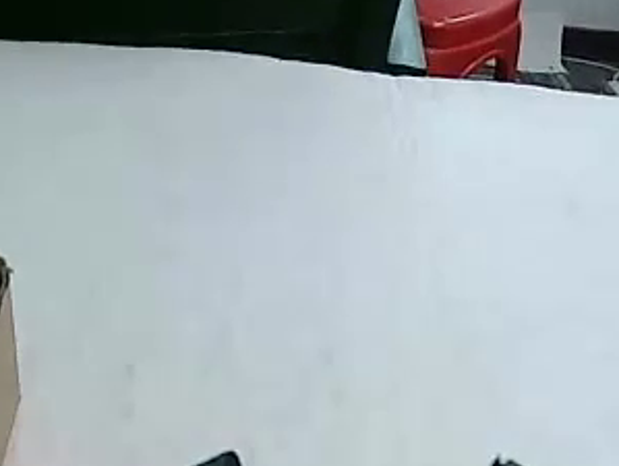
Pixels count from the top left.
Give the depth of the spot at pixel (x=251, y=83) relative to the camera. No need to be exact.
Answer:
45 centimetres.
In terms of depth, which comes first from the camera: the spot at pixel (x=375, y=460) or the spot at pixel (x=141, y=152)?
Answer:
The spot at pixel (x=375, y=460).
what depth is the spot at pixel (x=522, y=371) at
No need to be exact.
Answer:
31 centimetres.
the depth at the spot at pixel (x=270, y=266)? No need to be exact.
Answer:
35 centimetres.
